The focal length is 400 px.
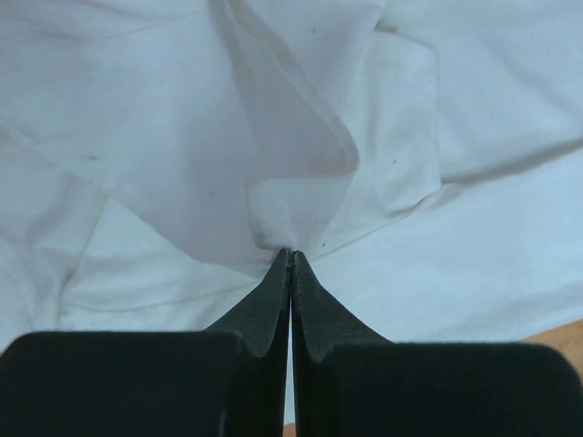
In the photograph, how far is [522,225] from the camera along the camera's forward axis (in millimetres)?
277

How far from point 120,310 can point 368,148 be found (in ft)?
0.579

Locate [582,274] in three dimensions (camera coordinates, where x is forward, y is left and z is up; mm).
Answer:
(301, -221, -42)

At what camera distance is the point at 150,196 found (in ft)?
0.740

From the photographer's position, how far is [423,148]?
24.8 centimetres

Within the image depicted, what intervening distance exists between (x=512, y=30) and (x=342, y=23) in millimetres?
114

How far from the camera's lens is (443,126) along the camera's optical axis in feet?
0.819

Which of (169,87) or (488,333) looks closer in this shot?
(169,87)

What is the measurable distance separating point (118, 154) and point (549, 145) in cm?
27.4

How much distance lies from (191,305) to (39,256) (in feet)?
0.291

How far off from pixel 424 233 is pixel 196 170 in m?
0.149

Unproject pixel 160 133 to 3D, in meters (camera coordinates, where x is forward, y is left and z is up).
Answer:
(0.220, 0.072, 0.047)

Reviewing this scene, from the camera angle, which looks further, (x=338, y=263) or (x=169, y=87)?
(x=338, y=263)

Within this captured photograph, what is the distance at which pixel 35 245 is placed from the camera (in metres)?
0.221

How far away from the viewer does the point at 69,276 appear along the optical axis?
0.228m

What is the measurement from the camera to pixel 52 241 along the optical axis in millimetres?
222

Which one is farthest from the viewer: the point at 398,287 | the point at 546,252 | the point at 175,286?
the point at 546,252

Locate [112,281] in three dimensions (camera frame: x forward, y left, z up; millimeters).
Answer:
(233, 104, -36)

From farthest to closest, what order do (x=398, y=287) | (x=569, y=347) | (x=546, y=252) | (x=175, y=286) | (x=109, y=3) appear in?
(x=569, y=347)
(x=546, y=252)
(x=398, y=287)
(x=175, y=286)
(x=109, y=3)

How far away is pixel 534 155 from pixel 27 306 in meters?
0.330

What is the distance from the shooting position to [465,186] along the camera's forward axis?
0.258m

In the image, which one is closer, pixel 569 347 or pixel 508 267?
pixel 508 267

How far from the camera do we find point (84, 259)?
22.8 cm
